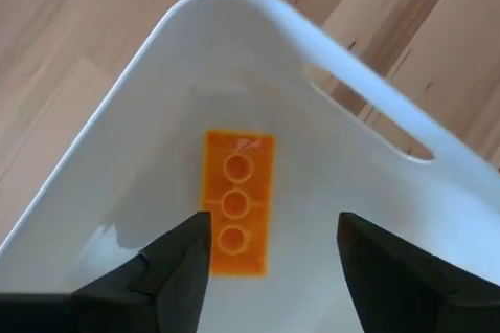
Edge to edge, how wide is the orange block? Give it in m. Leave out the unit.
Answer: 0.030
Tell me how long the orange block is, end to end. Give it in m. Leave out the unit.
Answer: 0.063
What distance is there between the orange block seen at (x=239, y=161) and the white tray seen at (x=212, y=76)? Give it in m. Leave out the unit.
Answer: 0.054
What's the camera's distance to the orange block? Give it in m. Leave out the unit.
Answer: 0.147
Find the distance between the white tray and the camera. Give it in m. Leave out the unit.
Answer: 0.174
